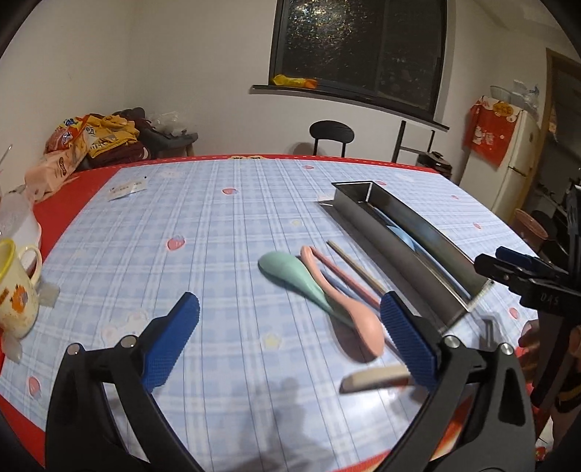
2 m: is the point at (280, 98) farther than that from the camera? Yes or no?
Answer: No.
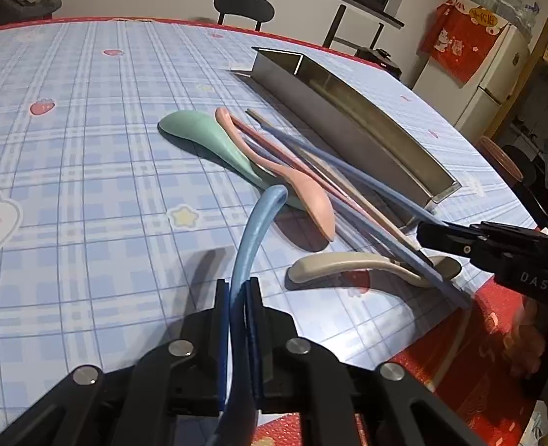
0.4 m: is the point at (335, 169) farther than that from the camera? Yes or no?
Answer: No.
